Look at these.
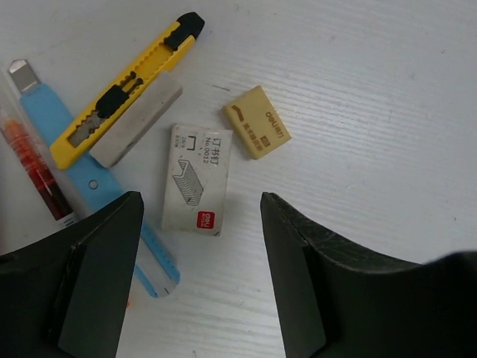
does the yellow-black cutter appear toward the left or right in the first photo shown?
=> left
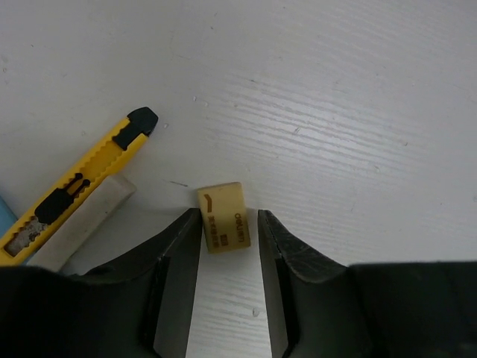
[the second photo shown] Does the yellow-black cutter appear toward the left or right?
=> left
